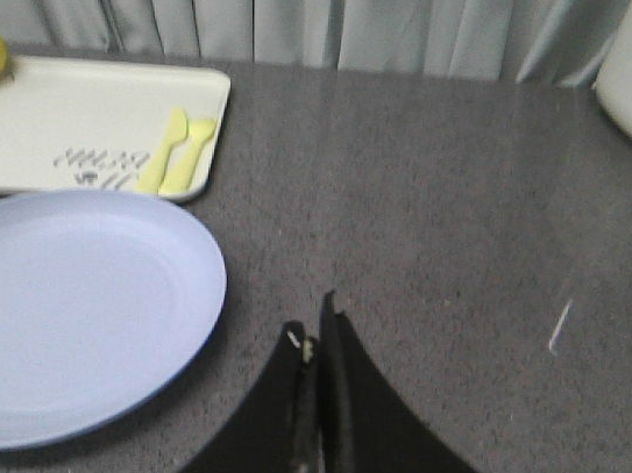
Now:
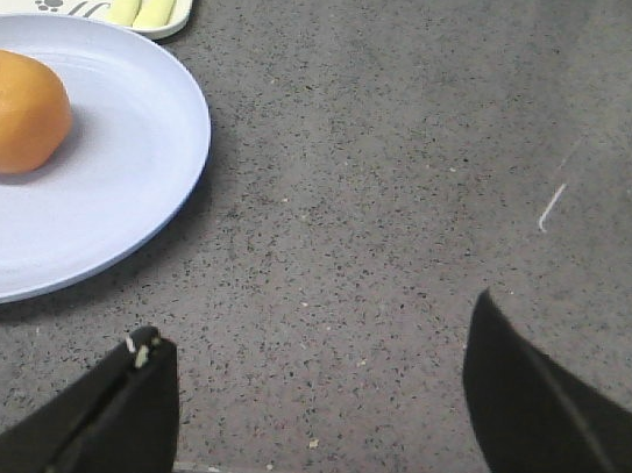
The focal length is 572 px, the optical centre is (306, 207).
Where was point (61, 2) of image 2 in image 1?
[96, 175]
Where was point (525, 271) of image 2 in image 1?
[522, 396]
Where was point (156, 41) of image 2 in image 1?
[178, 204]
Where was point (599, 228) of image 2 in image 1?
[589, 352]
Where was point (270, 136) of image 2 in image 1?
[279, 280]
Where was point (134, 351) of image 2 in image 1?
on the gripper
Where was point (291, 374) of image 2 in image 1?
out of view
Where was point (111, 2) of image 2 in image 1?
[139, 173]
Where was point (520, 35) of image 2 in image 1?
[498, 181]
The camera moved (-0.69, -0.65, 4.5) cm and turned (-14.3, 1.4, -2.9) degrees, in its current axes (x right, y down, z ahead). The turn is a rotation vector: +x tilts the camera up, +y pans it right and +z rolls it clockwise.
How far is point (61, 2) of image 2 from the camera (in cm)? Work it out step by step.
In image 1: (96, 175)
Lens distortion: small
Corrected for the turn = (96, 175) rotated by (14.3, -1.4, 2.9) degrees = (75, 14)
Shift in x = 75 - 61 = 14 px
Pixels from centre = 75 - 306 = -231 px
Depth = (focal length * move right - pixels from centre * move ahead) / shift = (572 * (-0.69) - (-231) * 4.5) / 14 = (-394.68 - (-1039.5)) / 14 = 644.82 / 14 = 46.1 cm
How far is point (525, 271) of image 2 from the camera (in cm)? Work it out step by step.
In image 1: (522, 396)
Lens distortion: small
Corrected for the turn = (522, 396) rotated by (14.3, -1.4, 2.9) degrees = (490, 256)
Shift in x = 490 - 525 = -35 px
Pixels from centre = 490 - 306 = 184 px
Depth = (focal length * move right - pixels from centre * move ahead) / shift = (572 * (-0.69) - 184 * 4.5) / (-35) = (-394.68 - 828) / (-35) = -1222.68 / (-35) = 34.9 cm
